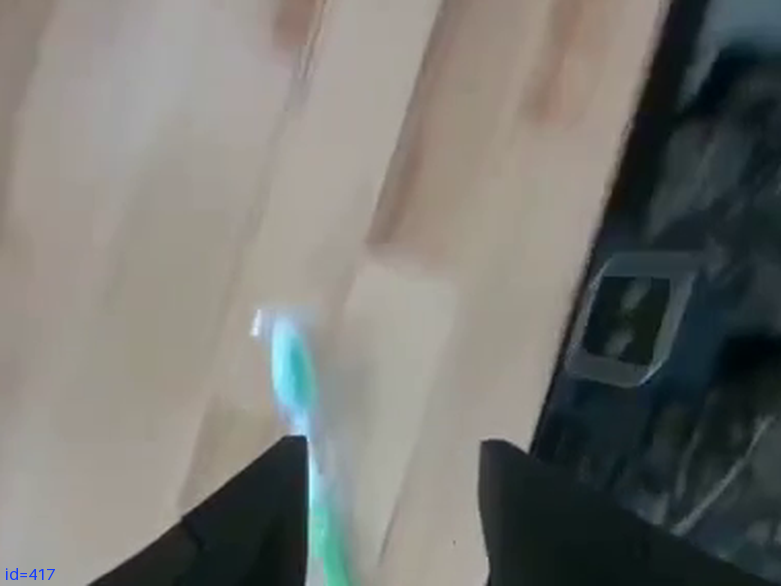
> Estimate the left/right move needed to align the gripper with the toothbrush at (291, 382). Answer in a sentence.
Lining my fingers up with the toothbrush at (291, 382) takes a sideways move of 25 mm to the left.
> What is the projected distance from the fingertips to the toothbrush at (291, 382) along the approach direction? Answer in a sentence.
The fingertips would draw level with the toothbrush at (291, 382) after a forward move of 139 mm.
